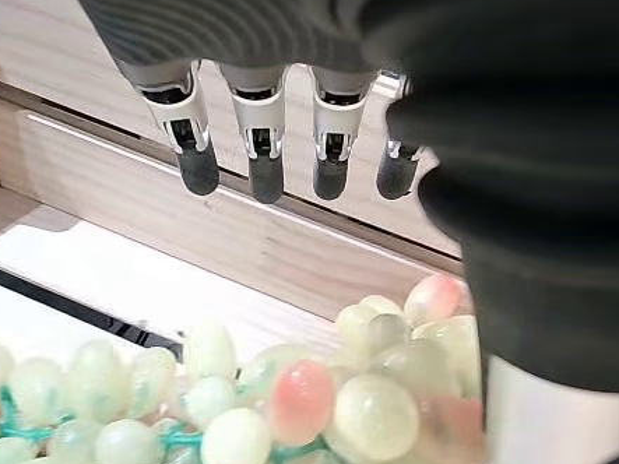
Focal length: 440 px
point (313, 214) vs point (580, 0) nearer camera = Point (580, 0).
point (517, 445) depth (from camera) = 7 cm.
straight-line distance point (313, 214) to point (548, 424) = 21 cm.
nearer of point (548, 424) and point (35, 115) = Point (548, 424).
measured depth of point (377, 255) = 27 cm.
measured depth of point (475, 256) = 6 cm.
